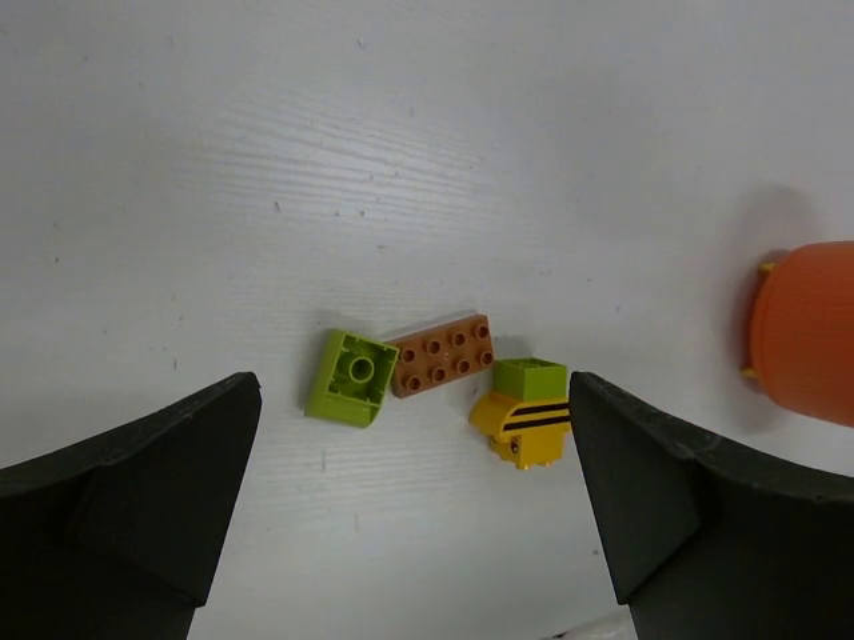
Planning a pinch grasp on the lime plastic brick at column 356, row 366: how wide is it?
0.035 metres
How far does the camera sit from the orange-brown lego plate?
0.294 metres
